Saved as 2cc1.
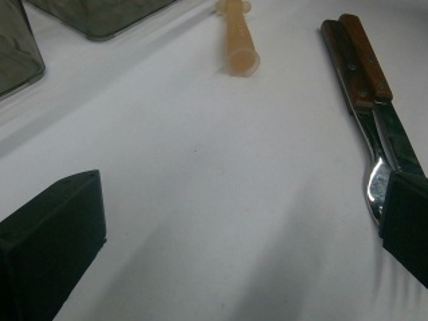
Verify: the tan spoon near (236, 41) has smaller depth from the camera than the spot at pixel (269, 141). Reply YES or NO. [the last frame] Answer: NO.
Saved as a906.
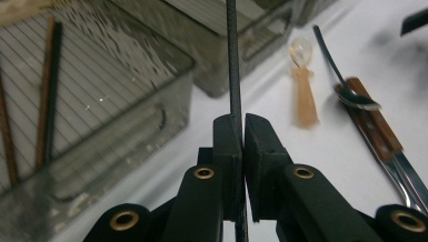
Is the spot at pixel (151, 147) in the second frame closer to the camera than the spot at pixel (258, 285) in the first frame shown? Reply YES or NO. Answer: NO.
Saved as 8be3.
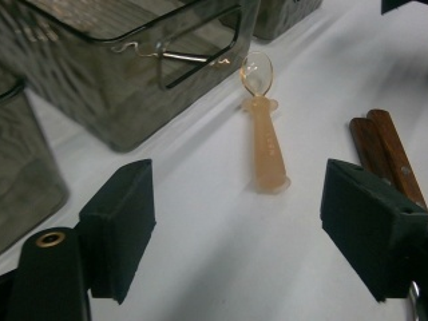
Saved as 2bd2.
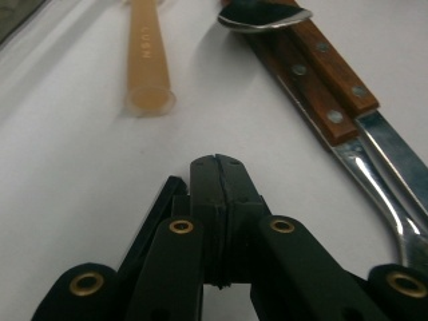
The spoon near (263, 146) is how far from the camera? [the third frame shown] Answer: 185 millimeters.
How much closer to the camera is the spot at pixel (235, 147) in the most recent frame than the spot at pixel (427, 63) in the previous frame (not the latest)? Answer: 188 millimeters.
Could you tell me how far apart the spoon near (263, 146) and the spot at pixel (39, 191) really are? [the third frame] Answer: 127 millimeters.
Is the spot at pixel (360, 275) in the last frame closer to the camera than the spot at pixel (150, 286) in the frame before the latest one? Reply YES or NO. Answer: YES.
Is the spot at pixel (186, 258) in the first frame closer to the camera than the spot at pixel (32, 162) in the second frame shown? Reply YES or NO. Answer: YES.
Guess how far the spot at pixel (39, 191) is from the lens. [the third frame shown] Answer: 137 millimeters.
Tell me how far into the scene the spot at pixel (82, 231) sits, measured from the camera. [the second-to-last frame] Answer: 68 millimeters.
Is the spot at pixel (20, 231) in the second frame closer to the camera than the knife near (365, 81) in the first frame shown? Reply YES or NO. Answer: YES.
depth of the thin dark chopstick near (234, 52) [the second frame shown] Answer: 127 millimeters.
